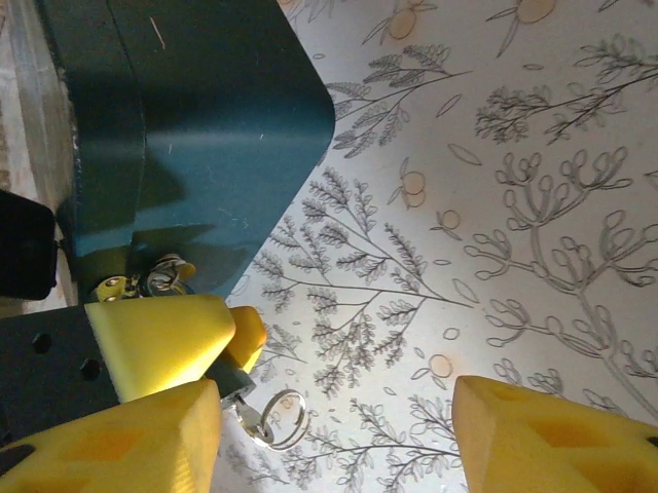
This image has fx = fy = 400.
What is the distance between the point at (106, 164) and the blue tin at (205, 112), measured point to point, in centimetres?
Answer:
roughly 2.4 centimetres
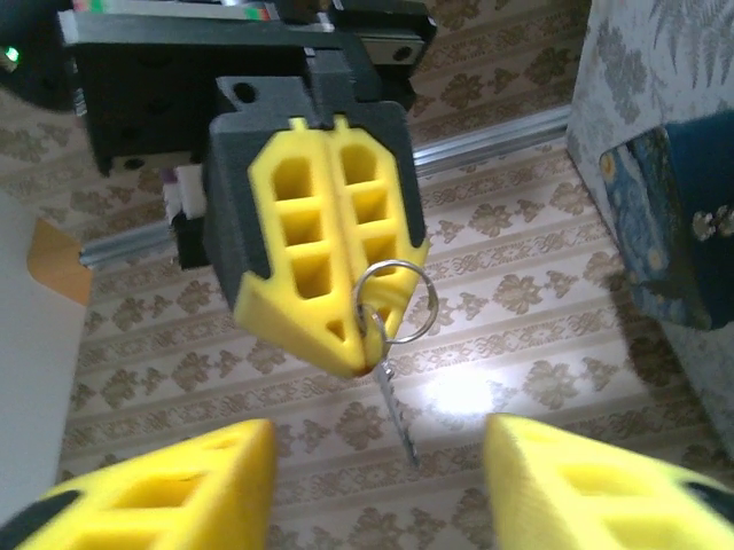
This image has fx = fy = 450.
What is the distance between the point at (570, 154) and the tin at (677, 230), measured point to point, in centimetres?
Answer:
roughly 42.3 centimetres
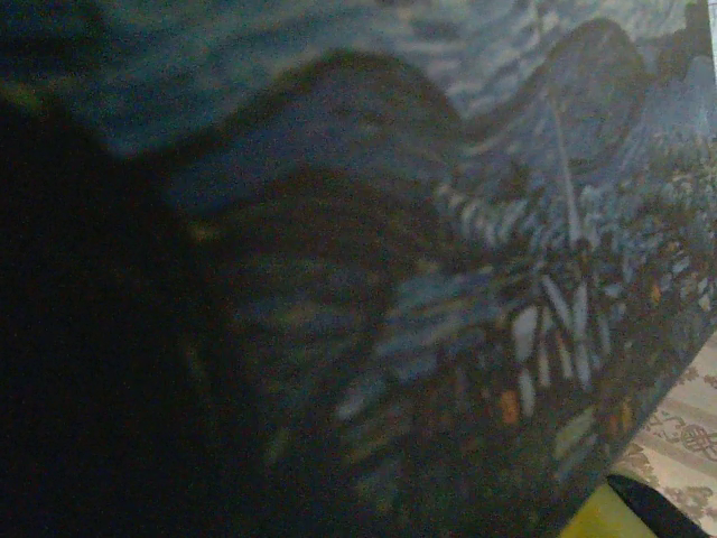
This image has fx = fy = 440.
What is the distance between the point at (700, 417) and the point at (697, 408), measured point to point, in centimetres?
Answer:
roughly 1.0 centimetres
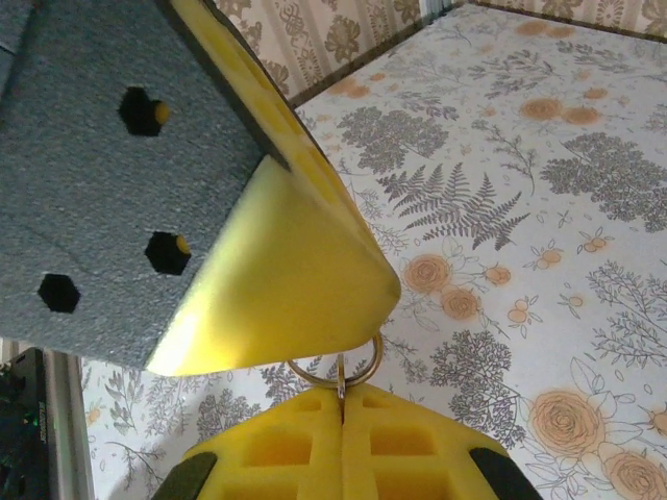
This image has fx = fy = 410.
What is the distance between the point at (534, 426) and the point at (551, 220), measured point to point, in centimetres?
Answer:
roughly 17.5 centimetres
